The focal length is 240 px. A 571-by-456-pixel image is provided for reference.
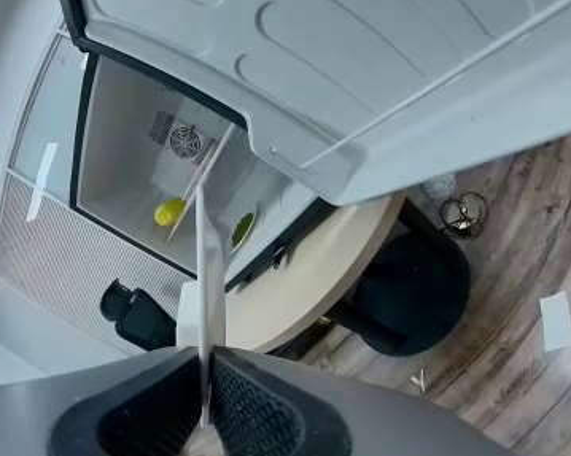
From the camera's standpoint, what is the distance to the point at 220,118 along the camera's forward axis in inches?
20.24

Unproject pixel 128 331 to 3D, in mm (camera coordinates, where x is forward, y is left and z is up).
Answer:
(1062, 834, -590)

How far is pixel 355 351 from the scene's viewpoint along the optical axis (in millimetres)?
1069

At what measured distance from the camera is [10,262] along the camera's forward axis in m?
1.197

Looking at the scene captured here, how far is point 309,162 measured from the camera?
253 millimetres

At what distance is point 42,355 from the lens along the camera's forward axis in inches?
59.95

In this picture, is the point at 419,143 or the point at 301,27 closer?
the point at 301,27

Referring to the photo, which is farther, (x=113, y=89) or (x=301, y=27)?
(x=113, y=89)

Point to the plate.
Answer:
[205,291]

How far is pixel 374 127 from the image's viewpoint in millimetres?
244

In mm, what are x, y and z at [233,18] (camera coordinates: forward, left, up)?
(167, 32, 181)

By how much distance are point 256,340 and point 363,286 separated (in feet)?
3.059

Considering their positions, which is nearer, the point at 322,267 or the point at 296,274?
the point at 322,267

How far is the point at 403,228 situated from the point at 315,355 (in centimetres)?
77.1

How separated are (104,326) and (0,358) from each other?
1.782 metres

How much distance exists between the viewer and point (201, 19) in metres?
0.171

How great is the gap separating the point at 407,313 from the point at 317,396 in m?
1.050

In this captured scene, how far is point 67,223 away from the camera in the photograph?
1273mm
